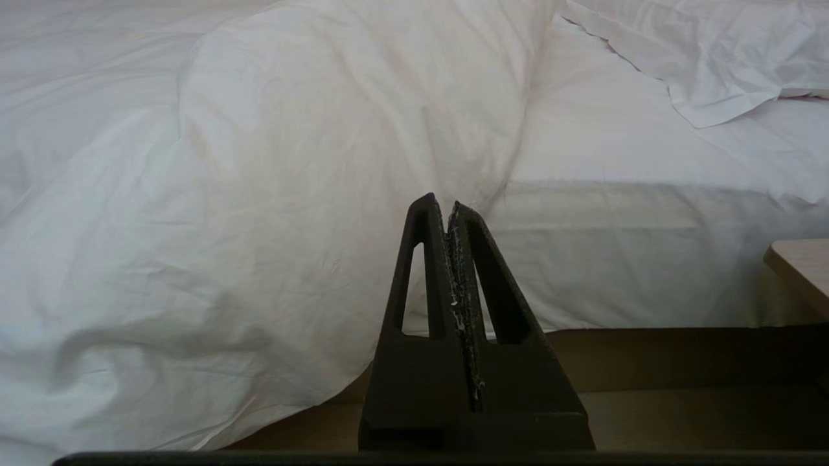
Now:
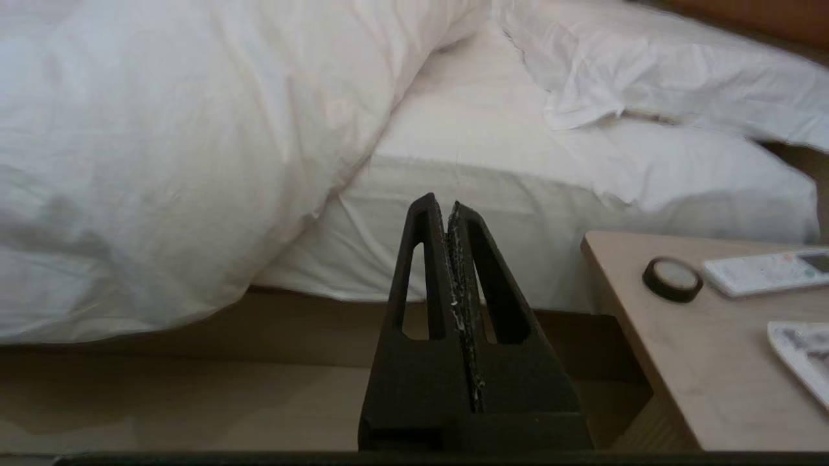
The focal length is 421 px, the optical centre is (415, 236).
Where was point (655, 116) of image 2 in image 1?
[808, 94]
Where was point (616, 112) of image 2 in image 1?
[774, 98]
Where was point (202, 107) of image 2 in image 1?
[347, 158]
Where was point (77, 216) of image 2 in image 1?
[241, 312]
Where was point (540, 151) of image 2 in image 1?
[695, 154]
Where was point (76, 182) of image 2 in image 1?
[238, 273]
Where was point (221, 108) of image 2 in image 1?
[366, 156]
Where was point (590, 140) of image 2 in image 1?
[746, 133]
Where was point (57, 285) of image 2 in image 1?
[218, 389]
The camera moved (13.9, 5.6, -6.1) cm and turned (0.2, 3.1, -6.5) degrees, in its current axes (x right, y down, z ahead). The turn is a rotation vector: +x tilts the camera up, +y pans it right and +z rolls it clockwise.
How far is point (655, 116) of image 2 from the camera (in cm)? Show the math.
In image 1: (808, 94)
Lens distortion: small
Corrected for the turn = (808, 94) rotated by (-0.2, -3.1, 6.5) degrees = (780, 144)
Parallax in x = 780 − 655 = 125 px
Pixels from centre = 780 − 415 = 365 px
Depth = (focal length × move right − pixels from centre × move ahead) ÷ parallax = (421 × 13.9 − 365 × (-6.1)) ÷ 125 = (5851.9 − (-2226.5)) ÷ 125 = 8078.4 ÷ 125 = 64.6 cm
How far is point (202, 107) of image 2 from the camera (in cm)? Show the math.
In image 1: (347, 158)
Lens distortion: small
Corrected for the turn = (347, 158) rotated by (-0.2, -3.1, 6.5) degrees = (333, 150)
Parallax in x = 333 − 202 = 131 px
Pixels from centre = 333 − 415 = -82 px
Depth = (focal length × move right − pixels from centre × move ahead) ÷ parallax = (421 × 13.9 − (-82) × (-6.1)) ÷ 131 = (5851.9 − 500.2) ÷ 131 = 5351.7 ÷ 131 = 40.9 cm
